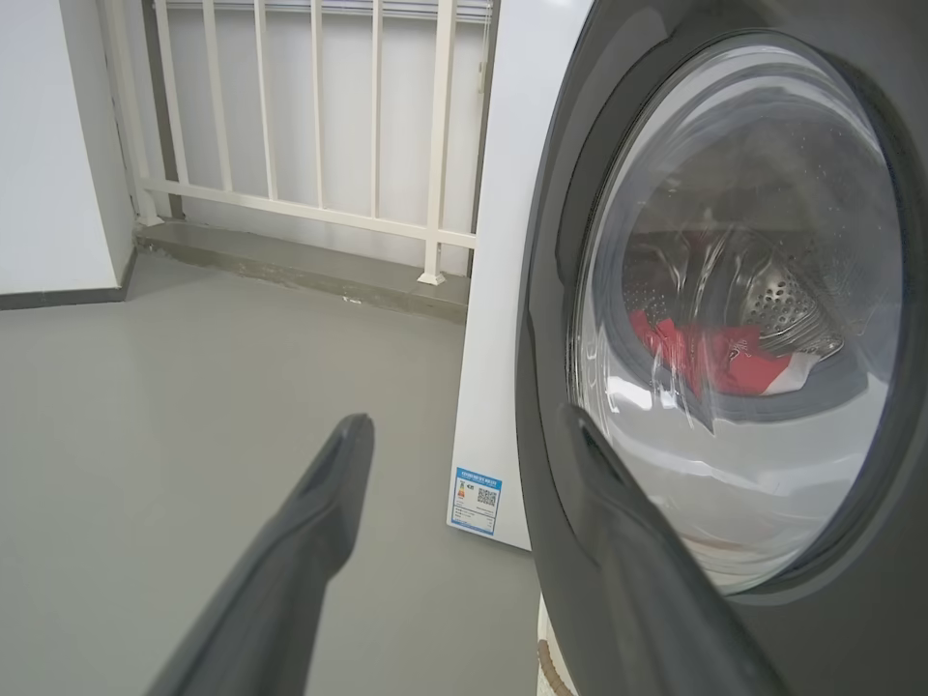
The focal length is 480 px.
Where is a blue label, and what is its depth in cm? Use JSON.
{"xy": [476, 500], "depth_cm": 61.4}
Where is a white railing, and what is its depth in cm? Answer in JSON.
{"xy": [314, 144], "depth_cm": 118.2}
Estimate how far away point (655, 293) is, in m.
0.459
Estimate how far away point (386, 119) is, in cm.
111.1
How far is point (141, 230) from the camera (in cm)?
134.0
